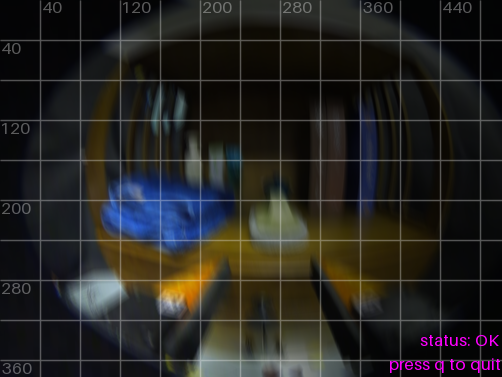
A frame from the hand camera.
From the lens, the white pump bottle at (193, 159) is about 40.4 centimeters away.
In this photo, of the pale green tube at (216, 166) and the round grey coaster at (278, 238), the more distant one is the pale green tube.
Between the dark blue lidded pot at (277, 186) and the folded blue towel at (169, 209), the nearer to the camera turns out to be the folded blue towel.
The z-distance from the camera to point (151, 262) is 16.4 centimeters.
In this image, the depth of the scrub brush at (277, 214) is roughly 19.7 centimeters.
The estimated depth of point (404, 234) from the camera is 17.3 centimeters.
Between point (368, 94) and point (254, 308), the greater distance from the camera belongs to point (368, 94).
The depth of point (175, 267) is 16.0 centimeters.
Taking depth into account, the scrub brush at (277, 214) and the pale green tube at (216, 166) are 26.3 centimeters apart.
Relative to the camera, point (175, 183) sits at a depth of 28.4 centimeters.
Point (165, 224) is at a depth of 18.3 centimeters.
